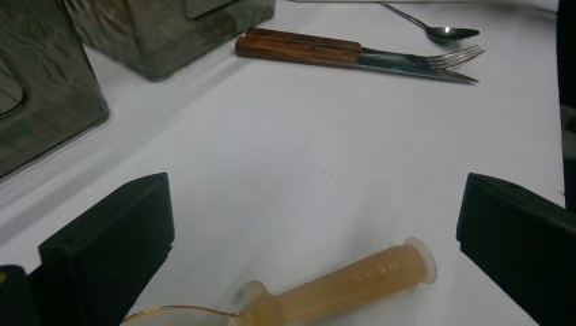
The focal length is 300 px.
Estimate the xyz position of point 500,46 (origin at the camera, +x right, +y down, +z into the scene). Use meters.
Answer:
(0.222, -0.122, 0.305)

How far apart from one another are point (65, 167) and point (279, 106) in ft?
0.42

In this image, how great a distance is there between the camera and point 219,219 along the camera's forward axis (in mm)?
147

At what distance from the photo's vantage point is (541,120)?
231 mm

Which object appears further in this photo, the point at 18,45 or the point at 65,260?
the point at 18,45

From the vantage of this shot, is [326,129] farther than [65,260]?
Yes

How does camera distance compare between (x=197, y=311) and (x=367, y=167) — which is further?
(x=367, y=167)

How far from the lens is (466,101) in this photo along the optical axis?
0.24 meters

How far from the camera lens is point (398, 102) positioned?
224 millimetres

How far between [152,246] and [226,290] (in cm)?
6.5

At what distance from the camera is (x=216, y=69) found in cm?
22.4

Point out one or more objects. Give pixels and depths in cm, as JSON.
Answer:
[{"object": "tan handle", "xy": [347, 281], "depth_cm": 12.0}]

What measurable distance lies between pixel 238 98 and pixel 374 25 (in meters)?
0.19

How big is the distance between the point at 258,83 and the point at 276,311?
159 mm

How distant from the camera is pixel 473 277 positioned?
143 millimetres

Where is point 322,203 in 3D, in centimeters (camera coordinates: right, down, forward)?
(1.9, 2.2, 16.0)

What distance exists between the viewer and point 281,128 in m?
0.19

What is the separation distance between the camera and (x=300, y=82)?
0.744ft
